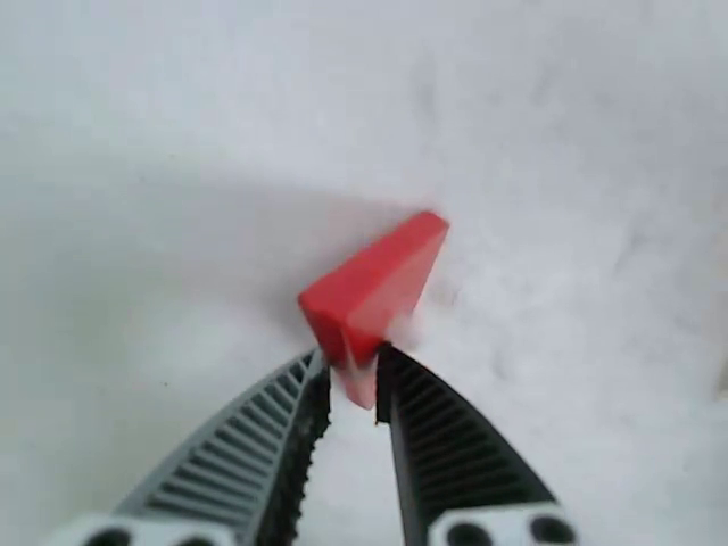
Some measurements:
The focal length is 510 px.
### Would you say pixel <643, 443> or pixel <568, 65> is farther from the camera?
pixel <643, 443>

### Would you say pixel <154, 482> or pixel <425, 331> is farther from the camera?
pixel <425, 331>

### Would you say pixel <484, 229> or pixel <437, 76> is farther from the camera?
pixel <484, 229>

### How far is pixel <576, 190> from where the picture was taken? Measure in millimeters.
144

### What's the distance between pixel <568, 65> and pixel <425, 331>? Measure in millimeters.
85

### I'm wondering how far pixel <437, 76> is from pixel <154, 482>. Measure in millimeters.
107

